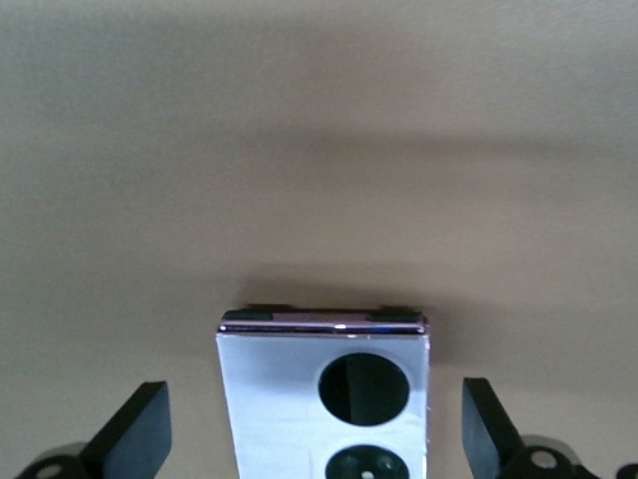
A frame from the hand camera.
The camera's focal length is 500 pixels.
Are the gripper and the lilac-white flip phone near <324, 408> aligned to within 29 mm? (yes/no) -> yes
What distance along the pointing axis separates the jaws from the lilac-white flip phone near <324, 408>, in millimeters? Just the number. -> 10
